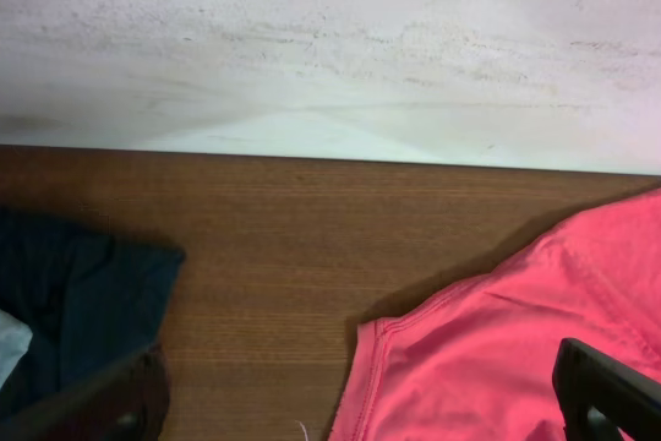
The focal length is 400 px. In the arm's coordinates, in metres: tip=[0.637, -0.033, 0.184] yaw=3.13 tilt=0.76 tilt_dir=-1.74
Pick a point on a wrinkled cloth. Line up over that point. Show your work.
Wrinkled cloth: at (0, 332)
Going straight down, the gripper lands at: (323, 348)
Offset right in the image ≈ -0.163 m
Offset up in the image ≈ 0.007 m
Image right, in the arm's axes = (cos(yaw), sin(yaw)) = (cos(3.13), sin(3.13)) = (-1.000, 0.012)
Image up, in the arm's axes = (-sin(yaw), cos(yaw)) = (-0.012, -1.000)
Move = offset right × image right + offset up × image up = -0.163 × (-1.000, 0.012) + 0.007 × (-0.012, -1.000) = (0.163, -0.009) m
Target = tip + move = (0.637, -0.033) + (0.163, -0.009) = (0.800, -0.042) m
Distance to move = √(0.163² + (-0.009)²) = 0.163 m
Lined up already (within 0.02 m)? 0.163 ≥ 0.02, so no
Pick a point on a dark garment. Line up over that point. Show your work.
Dark garment: at (78, 282)
Going straight down, the gripper lands at: (323, 348)
Offset right in the image ≈ -0.137 m
Offset up in the image ≈ 0.034 m
Image right, in the arm's axes = (cos(yaw), sin(yaw)) = (cos(3.13), sin(3.13)) = (-1.000, 0.012)
Image up, in the arm's axes = (-sin(yaw), cos(yaw)) = (-0.012, -1.000)
Move = offset right × image right + offset up × image up = -0.137 × (-1.000, 0.012) + 0.034 × (-0.012, -1.000) = (0.137, -0.036) m
Target = tip + move = (0.637, -0.033) + (0.137, -0.036) = (0.774, -0.069) m
Distance to move = √(0.137² + (-0.036)²) = 0.142 m
Lined up already (within 0.02 m)? 0.142 ≥ 0.02, so no
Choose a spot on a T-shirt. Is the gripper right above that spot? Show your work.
T-shirt: at (631, 281)
Going straight down, the gripper lands at: (323, 348)
Offset right in the image ≈ 0.243 m
Offset up in the image ≈ 0.051 m
Image right, in the arm's axes = (cos(yaw), sin(yaw)) = (cos(3.13), sin(3.13)) = (-1.000, 0.012)
Image up, in the arm's axes = (-sin(yaw), cos(yaw)) = (-0.012, -1.000)
Move = offset right × image right + offset up × image up = 0.243 × (-1.000, 0.012) + 0.051 × (-0.012, -1.000) = (-0.244, -0.048) m
Target = tip + move = (0.637, -0.033) + (-0.244, -0.048) = (0.393, -0.081) m
Distance to move = √((-0.244)² + (-0.048)²) = 0.249 m
Lined up (within 0.02 m)? 0.249 ≥ 0.02, so no
